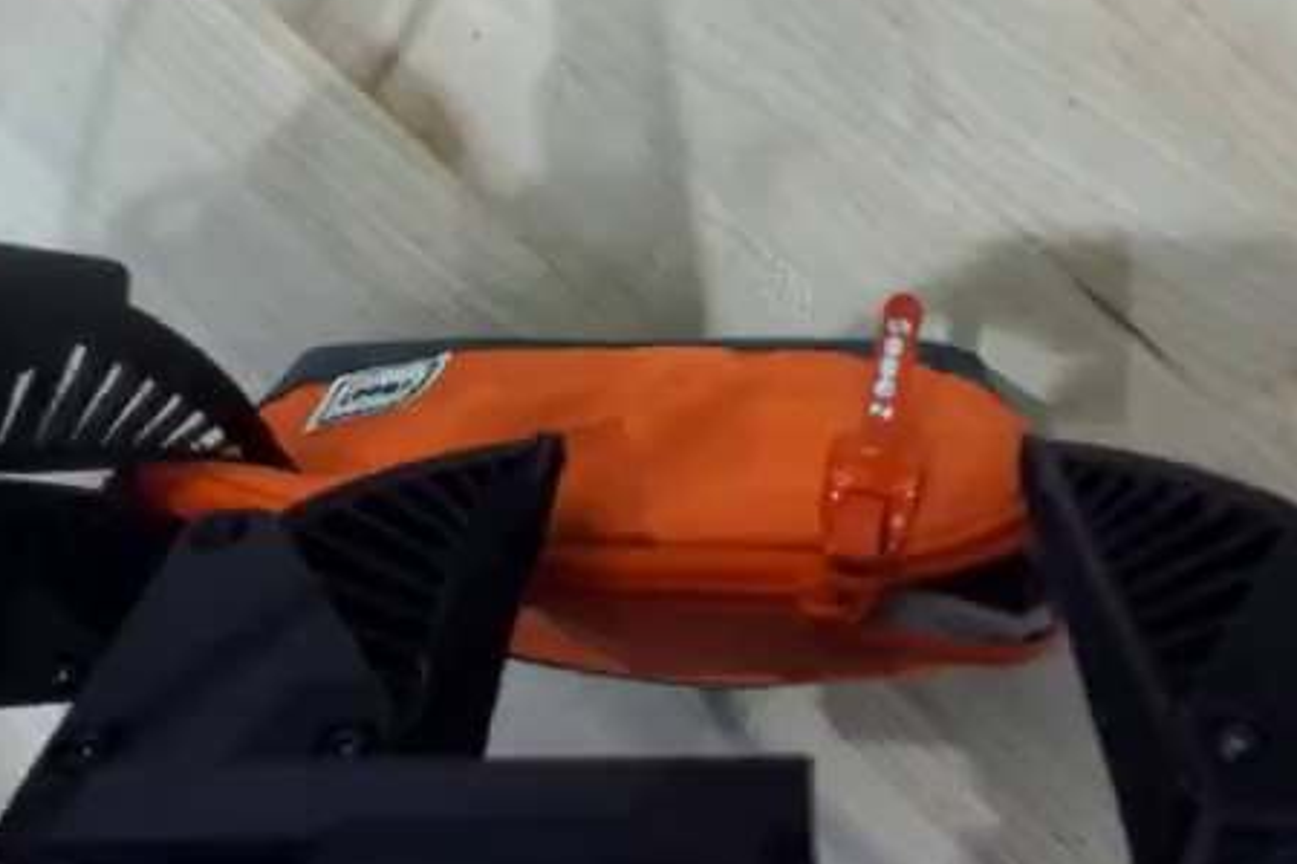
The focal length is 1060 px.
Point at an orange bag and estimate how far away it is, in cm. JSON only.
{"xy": [784, 544], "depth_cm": 20.4}
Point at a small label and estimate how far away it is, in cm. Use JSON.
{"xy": [374, 391], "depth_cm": 27.1}
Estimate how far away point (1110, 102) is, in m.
0.271
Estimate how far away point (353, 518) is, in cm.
15.2
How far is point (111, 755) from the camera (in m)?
0.109
